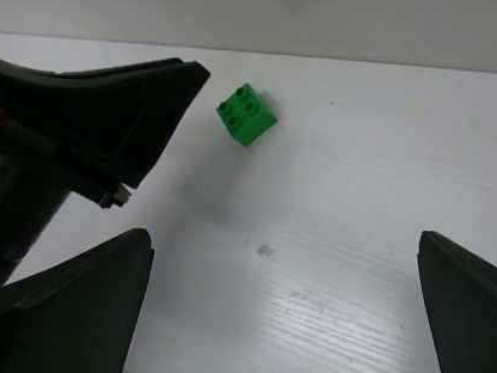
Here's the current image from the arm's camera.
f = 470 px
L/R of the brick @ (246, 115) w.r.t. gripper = left
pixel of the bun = not in the image
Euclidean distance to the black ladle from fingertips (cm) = not in the image
